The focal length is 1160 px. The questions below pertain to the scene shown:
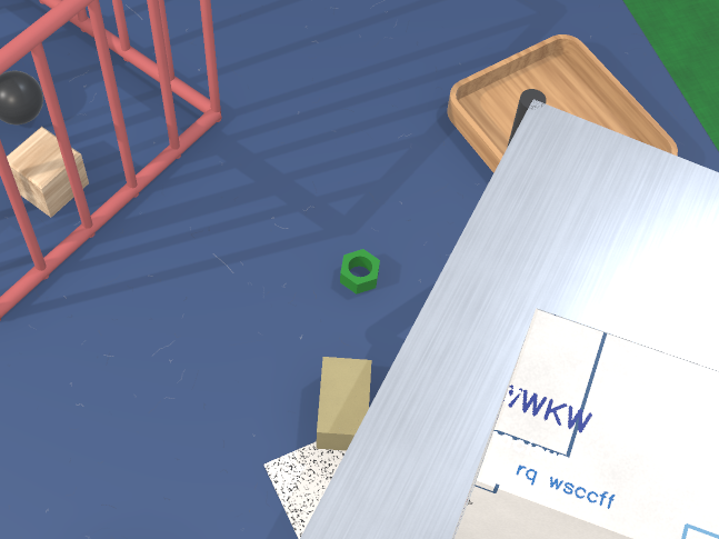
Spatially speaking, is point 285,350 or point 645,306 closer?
point 645,306

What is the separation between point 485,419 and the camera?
0.571 meters

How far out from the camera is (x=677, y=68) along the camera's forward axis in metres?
1.786

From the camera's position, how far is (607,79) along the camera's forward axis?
2.945 feet

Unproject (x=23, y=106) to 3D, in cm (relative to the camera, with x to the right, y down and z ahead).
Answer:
(-24.5, -11.9, 84.5)

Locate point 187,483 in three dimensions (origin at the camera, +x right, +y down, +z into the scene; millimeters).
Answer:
(-109, 136, 733)

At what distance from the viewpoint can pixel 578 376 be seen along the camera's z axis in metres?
0.325

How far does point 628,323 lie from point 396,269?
248 millimetres

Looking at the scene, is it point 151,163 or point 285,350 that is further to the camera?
point 151,163

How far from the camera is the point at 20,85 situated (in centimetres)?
84.3

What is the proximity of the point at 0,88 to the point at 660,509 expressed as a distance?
66.4cm

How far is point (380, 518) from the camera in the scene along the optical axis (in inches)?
21.37

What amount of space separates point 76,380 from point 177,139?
0.194m

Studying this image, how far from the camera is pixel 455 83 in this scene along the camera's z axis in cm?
88.5

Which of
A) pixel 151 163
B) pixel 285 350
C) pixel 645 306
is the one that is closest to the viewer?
pixel 645 306

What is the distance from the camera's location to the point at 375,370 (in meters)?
0.780

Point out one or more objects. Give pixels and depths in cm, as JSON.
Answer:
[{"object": "block", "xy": [342, 401], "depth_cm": 73.6}, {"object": "ball", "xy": [16, 97], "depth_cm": 84.1}, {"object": "nut", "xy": [359, 261], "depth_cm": 81.6}]

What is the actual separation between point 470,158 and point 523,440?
1.891ft
